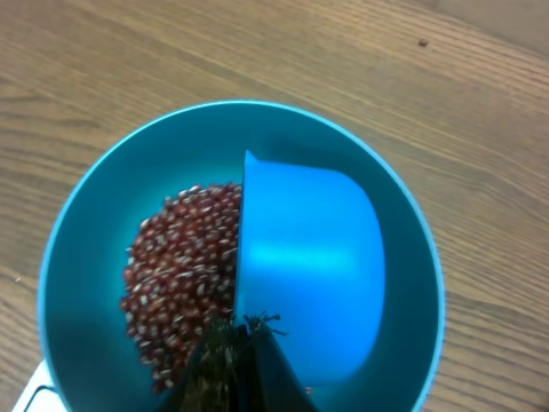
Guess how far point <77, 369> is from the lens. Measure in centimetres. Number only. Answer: 15.0
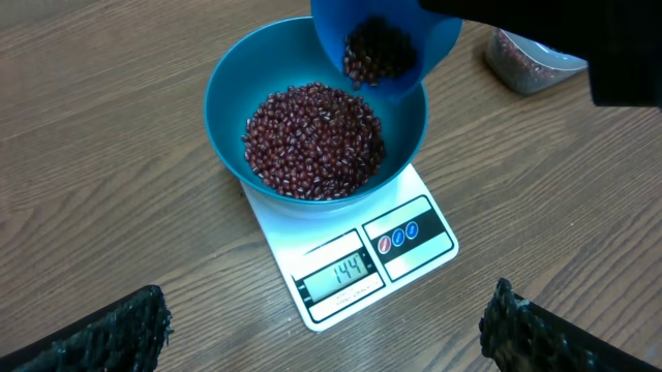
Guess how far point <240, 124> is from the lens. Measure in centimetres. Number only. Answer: 29.2
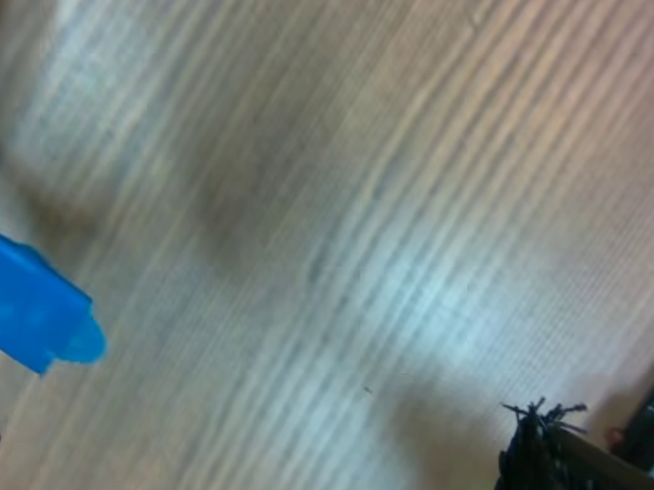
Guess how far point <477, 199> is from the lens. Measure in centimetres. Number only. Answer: 25.9
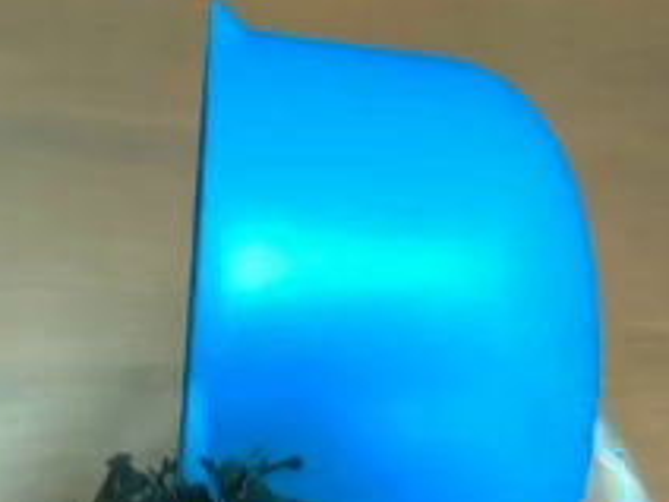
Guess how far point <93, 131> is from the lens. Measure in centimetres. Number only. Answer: 37.6
